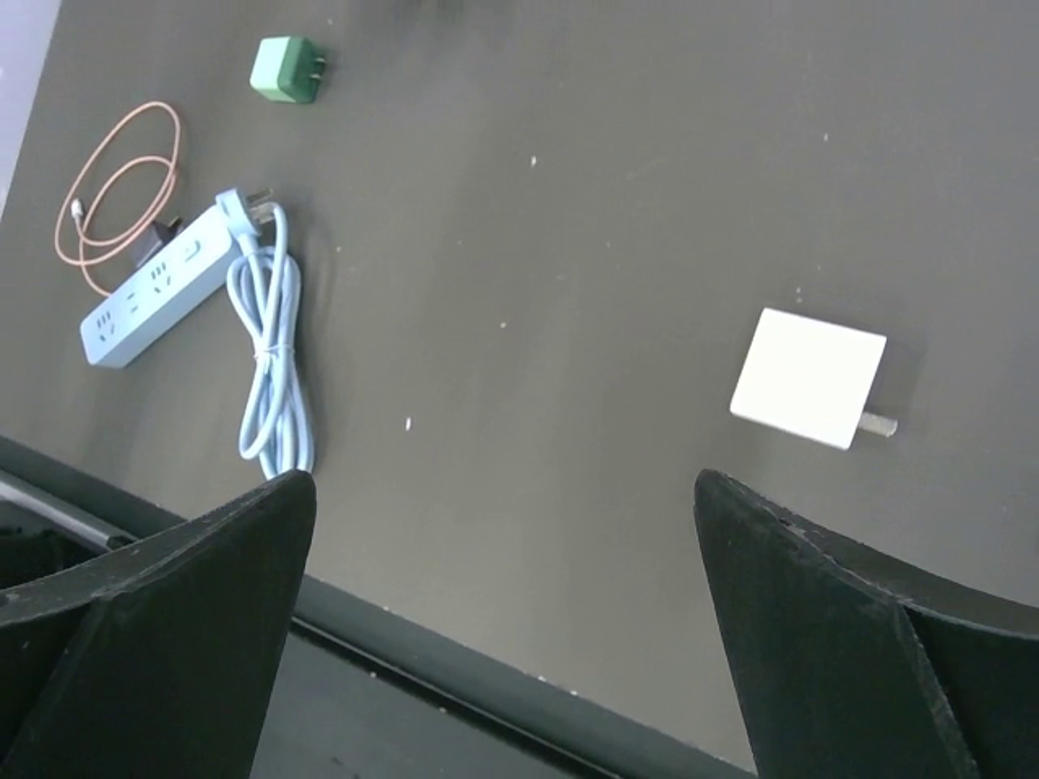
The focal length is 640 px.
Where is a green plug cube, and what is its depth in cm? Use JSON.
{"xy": [289, 64], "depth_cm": 46.6}
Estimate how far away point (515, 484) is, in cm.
37.9
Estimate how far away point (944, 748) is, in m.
0.065
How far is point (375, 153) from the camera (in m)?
0.455
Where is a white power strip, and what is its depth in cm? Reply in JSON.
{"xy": [168, 288], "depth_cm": 48.5}
